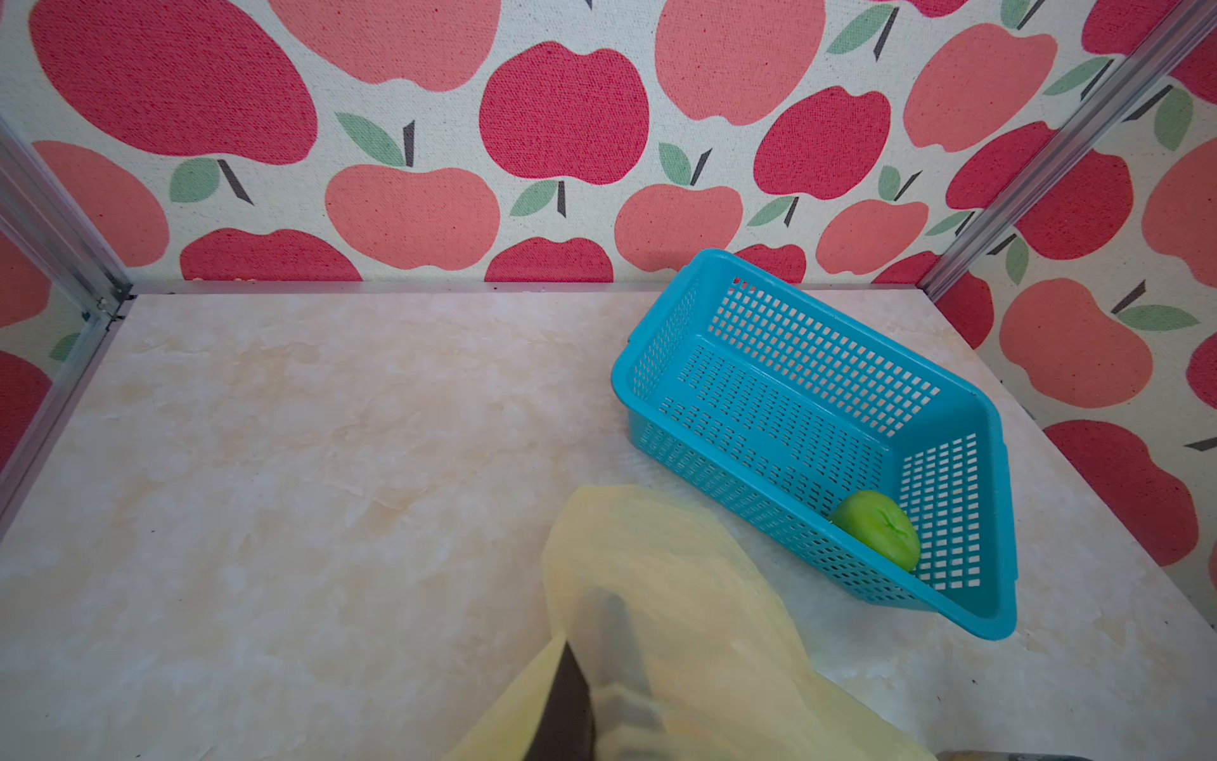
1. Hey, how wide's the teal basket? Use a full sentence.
The physical width of the teal basket comes out to 25.0 cm.
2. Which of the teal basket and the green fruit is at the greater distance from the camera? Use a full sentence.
Of the teal basket and the green fruit, the one with the larger depth is the teal basket.
